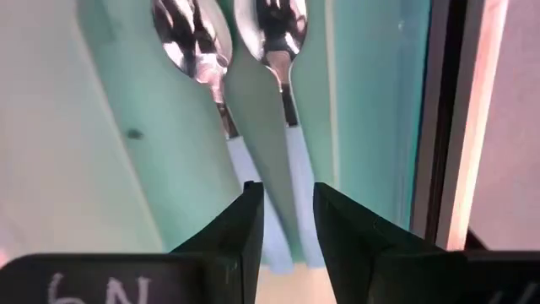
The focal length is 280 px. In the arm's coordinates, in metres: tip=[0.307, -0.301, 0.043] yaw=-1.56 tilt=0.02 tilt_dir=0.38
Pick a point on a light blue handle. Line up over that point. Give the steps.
Light blue handle: at (302, 177)
Spot straight below the gripper: (288, 162)
Offset right in the image ≈ 0.008 m
Offset up in the image ≈ -0.008 m
Image right, in the arm's axes = (cos(yaw), sin(yaw)) = (cos(-1.56), sin(-1.56)) = (0.011, -1.000)
Image up, in the arm's axes = (-sin(yaw), cos(yaw)) = (1.000, 0.011)
Move = offset right * image right + offset up * image up = 0.008 * (0.011, -1.000) + (-0.008) * (1.000, 0.011) = (-0.008, -0.008) m
New position = tip + move = (0.307, -0.301) + (-0.008, -0.008) = (0.299, -0.309) m
Length of the move = sqrt((-0.008)^2 + (-0.008)^2) = 0.011 m
Lined up to begin with (within 0.02 m)? 0.011 < 0.02, so yes
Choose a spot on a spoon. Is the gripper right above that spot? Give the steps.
Spoon: at (190, 24)
Spot straight below the gripper: (288, 162)
Offset right in the image ≈ -0.042 m
Offset up in the image ≈ 0.065 m
Image right, in the arm's axes = (cos(yaw), sin(yaw)) = (cos(-1.56), sin(-1.56)) = (0.011, -1.000)
Image up, in the arm's axes = (-sin(yaw), cos(yaw)) = (1.000, 0.011)
Move = offset right * image right + offset up * image up = -0.042 * (0.011, -1.000) + 0.065 * (1.000, 0.011) = (0.065, 0.043) m
New position = tip + move = (0.307, -0.301) + (0.065, 0.043) = (0.372, -0.258) m
Length of the move = sqrt(0.065^2 + 0.043^2) = 0.078 m
Lined up (within 0.02 m)? 0.078 >= 0.02, so no
